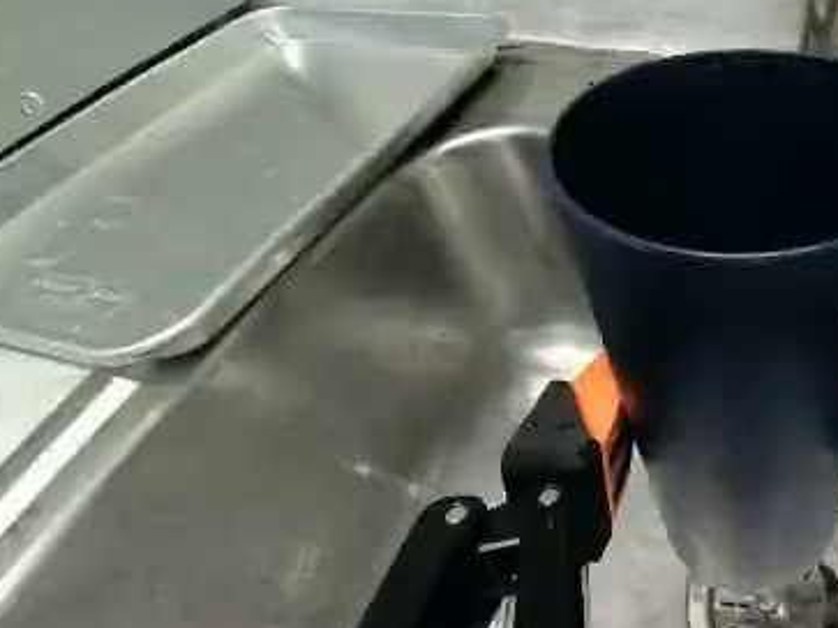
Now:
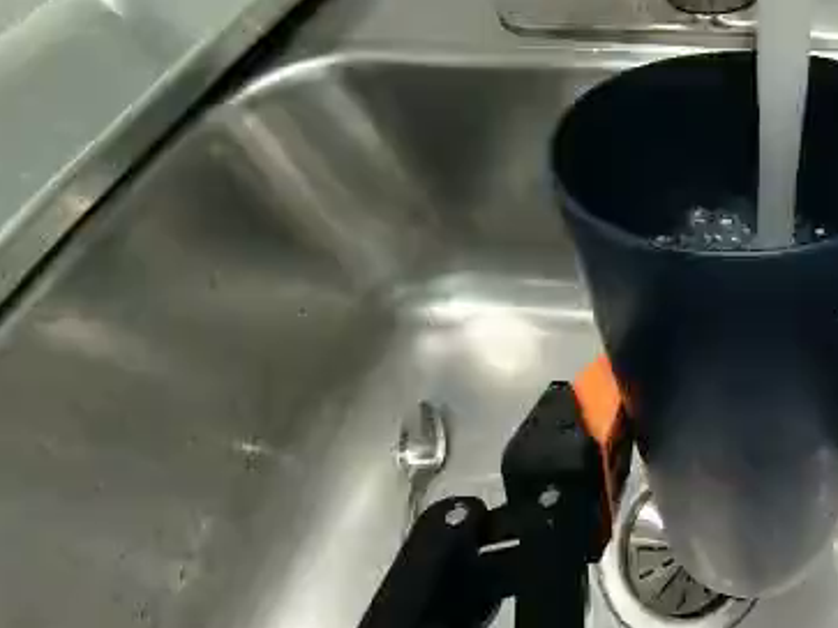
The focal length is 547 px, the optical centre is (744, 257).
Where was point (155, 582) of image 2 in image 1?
[297, 587]
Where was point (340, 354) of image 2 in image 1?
[463, 387]
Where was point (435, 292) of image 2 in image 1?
[546, 336]
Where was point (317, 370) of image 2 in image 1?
[444, 400]
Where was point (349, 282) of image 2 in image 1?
[477, 325]
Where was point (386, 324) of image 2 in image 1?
[502, 363]
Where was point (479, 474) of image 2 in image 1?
hidden
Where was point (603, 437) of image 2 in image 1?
on the gripper
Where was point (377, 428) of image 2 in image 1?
[486, 460]
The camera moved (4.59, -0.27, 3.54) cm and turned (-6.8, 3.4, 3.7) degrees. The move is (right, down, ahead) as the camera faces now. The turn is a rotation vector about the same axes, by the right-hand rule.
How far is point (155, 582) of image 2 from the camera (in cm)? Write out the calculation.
Match in image 1: (297, 587)
Lens distortion: too large to triangulate
Depth by eye ~ 26.5 cm
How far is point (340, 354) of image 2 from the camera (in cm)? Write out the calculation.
Match in image 1: (463, 387)
Lens distortion: small
Without the rotation = (463, 387) rotated by (6.8, -3.4, -3.7) degrees = (435, 342)
Parallax in x = 435 - 340 = 95 px
Pixels from centre = 435 - 744 = -309 px
Depth = (focal length * move right - pixels from centre * move ahead) / parallax = (547 * 4.59 - (-309) * 3.54) / 95 = (2510.73 - (-1093.86)) / 95 = 3604.59 / 95 = 37.9 cm
